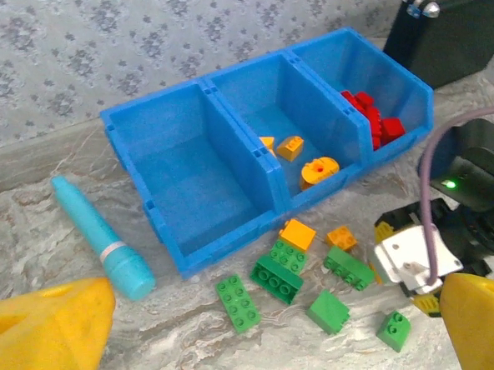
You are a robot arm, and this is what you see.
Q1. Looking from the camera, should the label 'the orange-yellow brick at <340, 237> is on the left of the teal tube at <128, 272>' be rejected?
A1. Yes.

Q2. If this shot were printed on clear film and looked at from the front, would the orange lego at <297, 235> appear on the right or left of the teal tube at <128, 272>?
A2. Right.

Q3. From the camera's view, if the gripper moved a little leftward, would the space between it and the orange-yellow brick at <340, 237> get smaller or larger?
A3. Larger.

